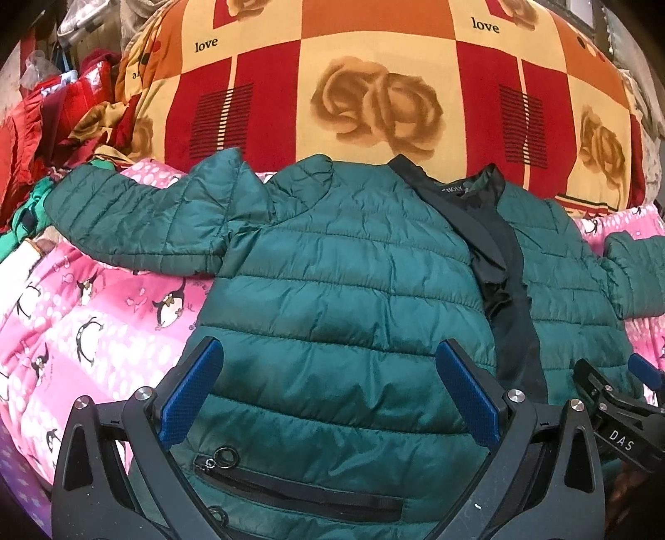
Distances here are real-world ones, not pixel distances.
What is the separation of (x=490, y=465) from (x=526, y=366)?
132 millimetres

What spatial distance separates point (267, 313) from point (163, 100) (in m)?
0.521

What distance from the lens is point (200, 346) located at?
0.323ft

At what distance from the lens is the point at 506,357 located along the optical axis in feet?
0.453

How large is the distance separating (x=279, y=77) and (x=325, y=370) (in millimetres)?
432

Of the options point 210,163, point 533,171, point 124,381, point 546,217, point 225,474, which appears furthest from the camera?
point 533,171

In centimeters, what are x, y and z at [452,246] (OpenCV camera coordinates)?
(11.4, -2.4, 21.7)

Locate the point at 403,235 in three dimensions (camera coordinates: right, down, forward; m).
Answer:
(0.066, -0.033, 0.221)

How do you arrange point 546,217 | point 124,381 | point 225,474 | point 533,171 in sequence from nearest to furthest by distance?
1. point 225,474
2. point 124,381
3. point 546,217
4. point 533,171

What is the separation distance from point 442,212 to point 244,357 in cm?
23.8

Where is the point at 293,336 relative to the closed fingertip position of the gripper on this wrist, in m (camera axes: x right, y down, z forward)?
(-0.022, 0.005, 0.024)

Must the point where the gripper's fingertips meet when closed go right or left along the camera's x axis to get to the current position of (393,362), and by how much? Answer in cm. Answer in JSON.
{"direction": "right", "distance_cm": 3.8}

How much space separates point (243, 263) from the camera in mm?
191

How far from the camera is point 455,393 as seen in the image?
8.9 cm

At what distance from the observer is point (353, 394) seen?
0.128 metres

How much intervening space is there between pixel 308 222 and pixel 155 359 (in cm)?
17.4

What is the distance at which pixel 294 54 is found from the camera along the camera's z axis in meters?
0.309

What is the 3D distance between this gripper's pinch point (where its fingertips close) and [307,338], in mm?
28

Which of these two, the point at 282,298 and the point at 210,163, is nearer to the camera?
the point at 282,298

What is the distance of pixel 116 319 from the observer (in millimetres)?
189

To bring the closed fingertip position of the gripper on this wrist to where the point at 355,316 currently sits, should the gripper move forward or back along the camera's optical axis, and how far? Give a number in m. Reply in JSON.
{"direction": "forward", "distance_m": 0.033}

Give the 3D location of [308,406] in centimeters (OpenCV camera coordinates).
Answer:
(-1.1, 7.2, 12.5)

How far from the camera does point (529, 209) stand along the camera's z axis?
27.0 centimetres

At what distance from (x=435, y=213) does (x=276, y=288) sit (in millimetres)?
186

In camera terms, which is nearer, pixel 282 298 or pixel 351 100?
pixel 282 298

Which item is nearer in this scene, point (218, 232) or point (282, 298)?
point (282, 298)

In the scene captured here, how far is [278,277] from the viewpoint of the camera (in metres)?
0.186
